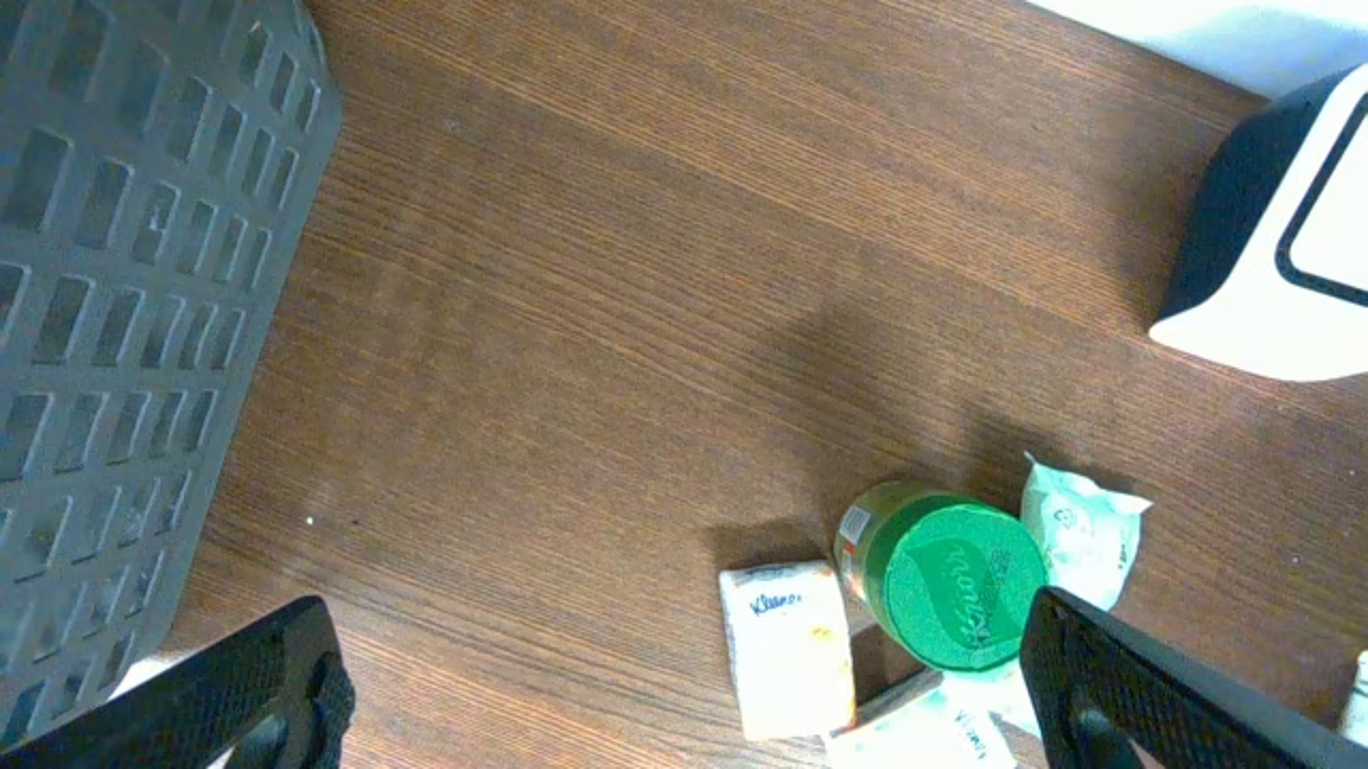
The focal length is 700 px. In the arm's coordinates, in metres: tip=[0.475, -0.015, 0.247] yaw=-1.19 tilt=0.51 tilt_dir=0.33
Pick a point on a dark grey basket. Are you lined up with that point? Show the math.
Dark grey basket: at (174, 105)
Spot straight below the gripper: (670, 482)
Offset right in the image ≈ -0.164 m
Offset up in the image ≈ 0.133 m
Image right, in the arm's axes = (cos(yaw), sin(yaw)) = (cos(-1.19), sin(-1.19)) = (0.372, -0.928)
Image up, in the arm's axes = (-sin(yaw), cos(yaw)) = (0.928, 0.372)
Move = offset right × image right + offset up × image up = -0.164 × (0.372, -0.928) + 0.133 × (0.928, 0.372) = (0.062, 0.202) m
Target = tip + move = (0.475, -0.015) + (0.062, 0.202) = (0.537, 0.187) m
Length of the move = √(0.062² + 0.202²) = 0.211 m
Lined up (within 0.02 m)? 0.211 ≥ 0.02, so no
